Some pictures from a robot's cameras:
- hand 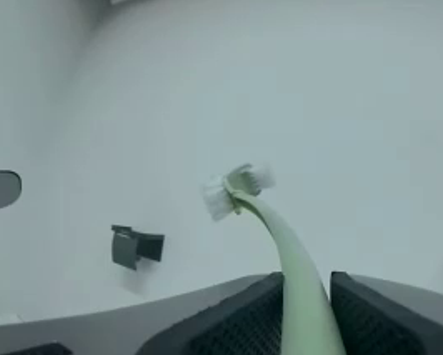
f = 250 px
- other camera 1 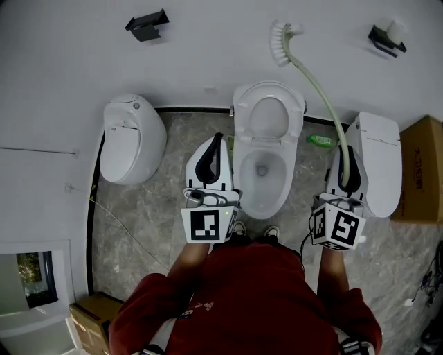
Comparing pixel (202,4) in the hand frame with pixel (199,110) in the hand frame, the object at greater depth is pixel (202,4) in the hand frame.
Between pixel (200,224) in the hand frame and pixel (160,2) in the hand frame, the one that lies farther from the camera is pixel (160,2) in the hand frame.
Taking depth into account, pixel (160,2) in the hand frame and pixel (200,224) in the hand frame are 137.8 cm apart.
